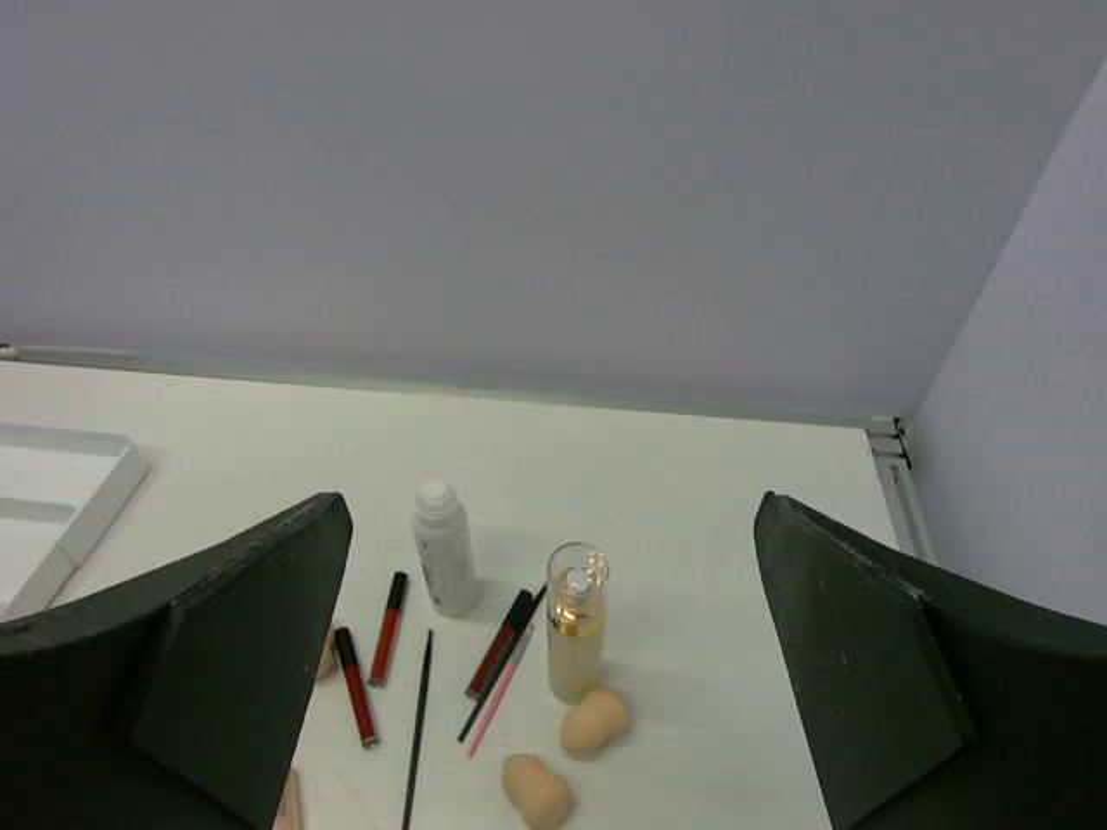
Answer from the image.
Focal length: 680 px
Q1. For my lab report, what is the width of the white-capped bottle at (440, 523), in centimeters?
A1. Roughly 4.1 cm

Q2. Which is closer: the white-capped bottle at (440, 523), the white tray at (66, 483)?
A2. The white-capped bottle

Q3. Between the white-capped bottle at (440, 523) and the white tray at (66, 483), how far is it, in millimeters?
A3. Roughly 461 mm

